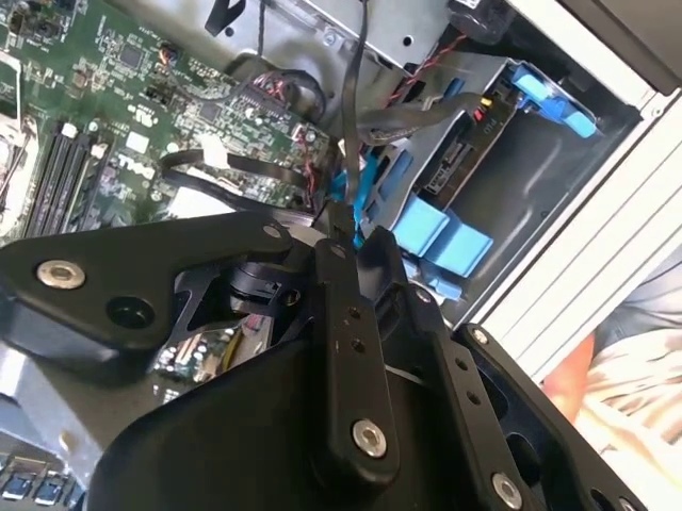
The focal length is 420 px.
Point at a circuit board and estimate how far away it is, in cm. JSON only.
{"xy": [110, 109], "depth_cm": 29.0}
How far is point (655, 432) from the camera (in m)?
0.613
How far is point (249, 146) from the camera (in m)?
0.315
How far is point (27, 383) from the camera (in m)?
0.066
